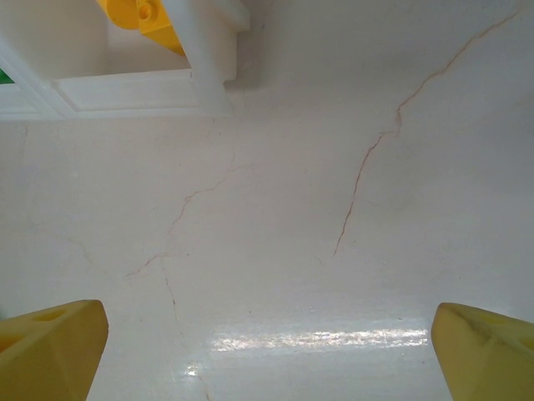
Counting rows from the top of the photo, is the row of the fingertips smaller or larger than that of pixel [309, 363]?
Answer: smaller
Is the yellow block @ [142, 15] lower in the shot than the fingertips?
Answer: no
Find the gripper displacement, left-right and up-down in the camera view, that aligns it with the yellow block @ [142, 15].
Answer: left by 67 millimetres, up by 82 millimetres
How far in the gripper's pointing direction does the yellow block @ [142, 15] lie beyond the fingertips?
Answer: 125 millimetres
